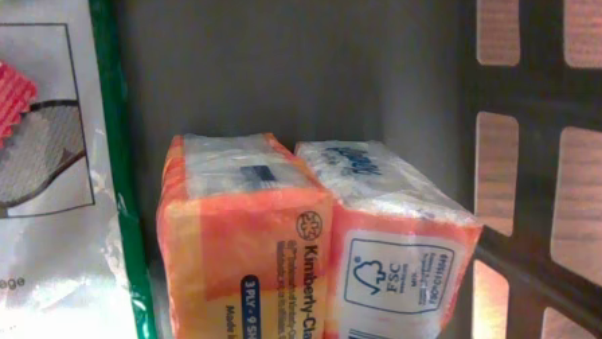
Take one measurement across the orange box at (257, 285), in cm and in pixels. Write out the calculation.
Real span ≈ 2.3 cm
Endpoints: (168, 285), (325, 285)
Apparent span = 325 - 168 = 157 px
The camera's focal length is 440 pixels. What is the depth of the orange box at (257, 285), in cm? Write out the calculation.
Distance from the camera = focal length · real span / apparent span = 440 · 2.3 / 157 = 6.4 cm
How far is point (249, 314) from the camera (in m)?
0.065
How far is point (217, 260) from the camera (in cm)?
6.2
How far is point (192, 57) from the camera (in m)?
0.099
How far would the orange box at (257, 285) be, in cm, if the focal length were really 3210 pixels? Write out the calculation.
Distance from the camera = focal length · real span / apparent span = 3210 · 2.3 / 157 = 47.0 cm
